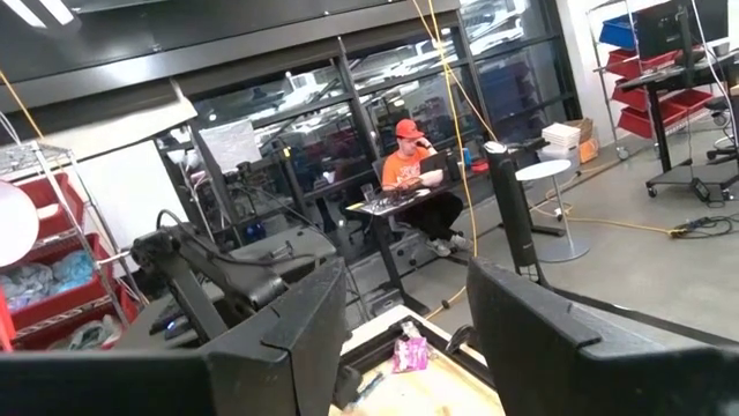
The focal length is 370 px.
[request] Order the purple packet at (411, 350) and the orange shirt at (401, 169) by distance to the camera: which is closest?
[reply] Looks like the purple packet.
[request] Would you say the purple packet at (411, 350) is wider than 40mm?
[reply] yes
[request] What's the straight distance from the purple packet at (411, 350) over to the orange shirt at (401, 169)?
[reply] I get 2.572m.
